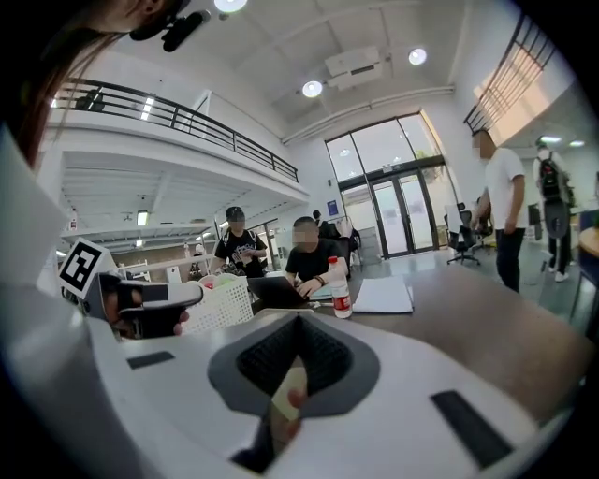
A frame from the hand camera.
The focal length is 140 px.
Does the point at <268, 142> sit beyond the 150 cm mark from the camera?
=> Yes
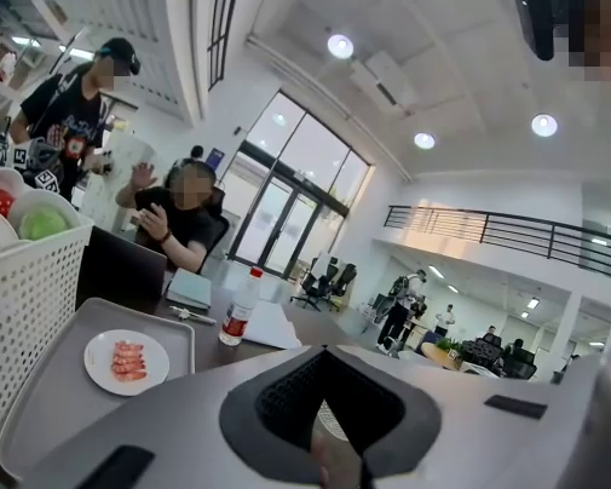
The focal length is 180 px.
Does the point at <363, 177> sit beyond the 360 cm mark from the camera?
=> Yes
